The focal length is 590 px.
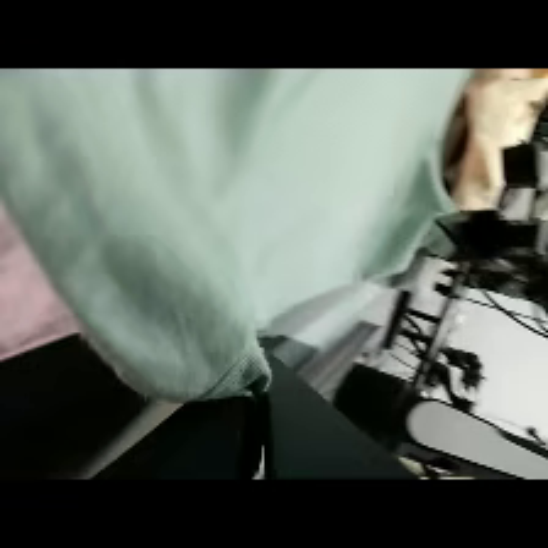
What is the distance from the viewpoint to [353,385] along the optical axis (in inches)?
26.08

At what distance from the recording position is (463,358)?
2657 millimetres

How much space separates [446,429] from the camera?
60.2 cm

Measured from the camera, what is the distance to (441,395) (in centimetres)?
244.2

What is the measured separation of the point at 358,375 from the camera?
0.670 meters

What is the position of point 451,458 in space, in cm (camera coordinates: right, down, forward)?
(19.8, 17.8, 59.3)

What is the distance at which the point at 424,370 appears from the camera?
242.8 centimetres

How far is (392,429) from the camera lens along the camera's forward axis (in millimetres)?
624

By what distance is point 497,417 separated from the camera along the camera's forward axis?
2898mm

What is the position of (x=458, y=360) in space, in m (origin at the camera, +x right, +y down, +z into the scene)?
(0.904, 0.348, 2.614)

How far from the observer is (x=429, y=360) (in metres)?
2.419

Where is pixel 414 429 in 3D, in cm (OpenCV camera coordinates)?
(16.5, 15.2, 61.0)
